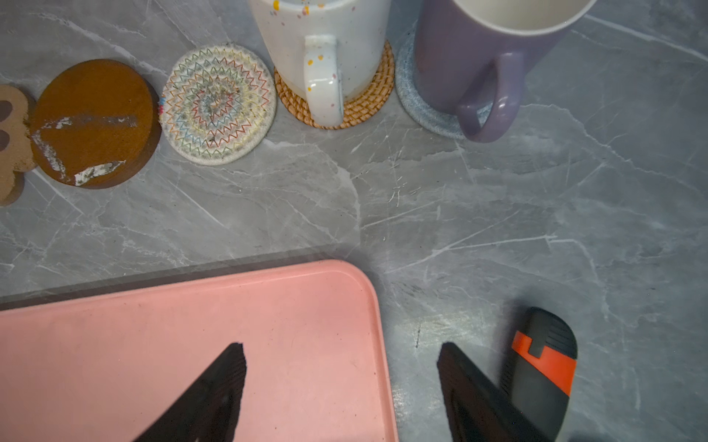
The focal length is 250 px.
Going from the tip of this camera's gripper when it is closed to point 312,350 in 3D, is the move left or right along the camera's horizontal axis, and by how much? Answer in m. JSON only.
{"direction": "left", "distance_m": 0.024}

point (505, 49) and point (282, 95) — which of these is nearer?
point (505, 49)

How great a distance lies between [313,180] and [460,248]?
0.432 ft

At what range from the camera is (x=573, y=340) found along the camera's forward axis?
0.168 meters

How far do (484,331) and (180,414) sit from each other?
0.200m

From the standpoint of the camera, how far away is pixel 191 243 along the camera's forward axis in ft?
0.683

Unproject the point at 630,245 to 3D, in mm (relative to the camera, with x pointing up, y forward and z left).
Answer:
(-23, 195, -224)

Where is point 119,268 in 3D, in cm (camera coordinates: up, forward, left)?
(-4.3, 20.8, 18.9)

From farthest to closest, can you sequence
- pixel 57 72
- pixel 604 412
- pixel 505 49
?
pixel 57 72 > pixel 604 412 > pixel 505 49

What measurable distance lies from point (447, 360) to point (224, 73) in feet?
0.842

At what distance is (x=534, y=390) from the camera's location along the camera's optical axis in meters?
0.166

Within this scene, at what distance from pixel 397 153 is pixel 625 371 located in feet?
0.750

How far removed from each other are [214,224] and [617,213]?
12.96 inches

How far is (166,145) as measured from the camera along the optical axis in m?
0.221

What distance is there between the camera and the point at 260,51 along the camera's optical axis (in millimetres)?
229

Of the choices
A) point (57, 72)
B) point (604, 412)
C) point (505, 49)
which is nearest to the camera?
point (505, 49)

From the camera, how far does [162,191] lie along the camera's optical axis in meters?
0.215

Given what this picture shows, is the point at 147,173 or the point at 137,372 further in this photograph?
the point at 147,173

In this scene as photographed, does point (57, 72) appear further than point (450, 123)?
Yes

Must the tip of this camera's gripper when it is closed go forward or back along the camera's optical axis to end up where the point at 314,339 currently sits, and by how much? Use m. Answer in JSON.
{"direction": "forward", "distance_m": 0.097}

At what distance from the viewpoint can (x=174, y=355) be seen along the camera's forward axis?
194 millimetres

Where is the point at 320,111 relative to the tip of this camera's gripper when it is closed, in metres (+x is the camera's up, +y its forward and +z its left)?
(0.103, 0.041, 0.012)

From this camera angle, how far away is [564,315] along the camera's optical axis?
19.0cm

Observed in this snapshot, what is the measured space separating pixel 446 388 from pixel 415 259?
0.116 m

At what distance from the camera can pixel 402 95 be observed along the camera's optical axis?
212 millimetres

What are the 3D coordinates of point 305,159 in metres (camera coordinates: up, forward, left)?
(0.044, 0.214, 0.034)

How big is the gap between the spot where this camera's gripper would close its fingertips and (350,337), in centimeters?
10.4
